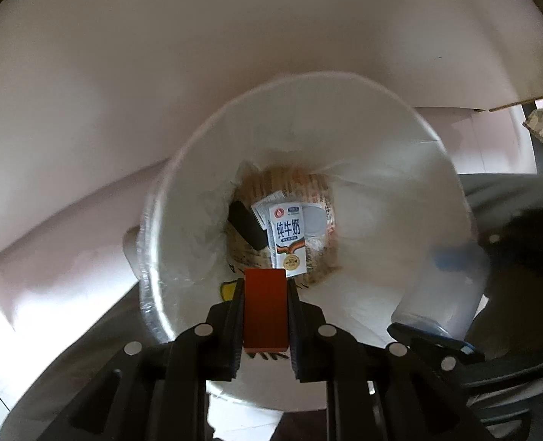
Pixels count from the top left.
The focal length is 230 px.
1. Checking: how far is pixel (174, 88) from my camera right now (m)? Answer in JSON.
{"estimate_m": 0.300}
2. I'd like to know the distance between pixel (314, 96) and pixel (174, 88). In m, please. Answer in JSON.
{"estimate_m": 0.272}
3. What distance is pixel (314, 96) from the camera at (m)? Answer in JSON.
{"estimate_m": 0.138}
4. Which is farther from the spot the photo was taken from, pixel (113, 138) or pixel (316, 103)? Answer in JSON.
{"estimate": "pixel (113, 138)"}
5. For this image, is pixel (368, 239) less than 0.13 m away from the camera? Answer in JSON.
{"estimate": false}
6. Range to pixel (378, 324) (m)? Answer in JSON.
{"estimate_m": 0.220}
